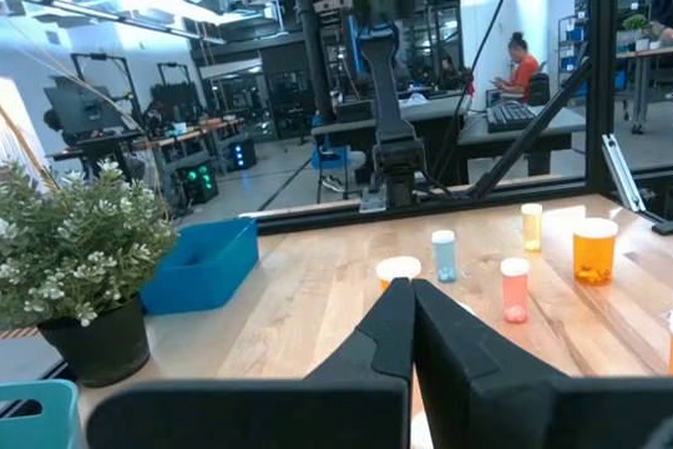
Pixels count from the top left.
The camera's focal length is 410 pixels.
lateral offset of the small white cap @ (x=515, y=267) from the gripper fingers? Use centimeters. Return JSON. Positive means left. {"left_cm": -12}
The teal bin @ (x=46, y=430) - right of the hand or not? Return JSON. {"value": false}
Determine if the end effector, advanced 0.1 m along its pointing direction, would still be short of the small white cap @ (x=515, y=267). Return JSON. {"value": true}
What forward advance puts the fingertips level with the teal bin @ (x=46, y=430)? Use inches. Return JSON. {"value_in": 5}
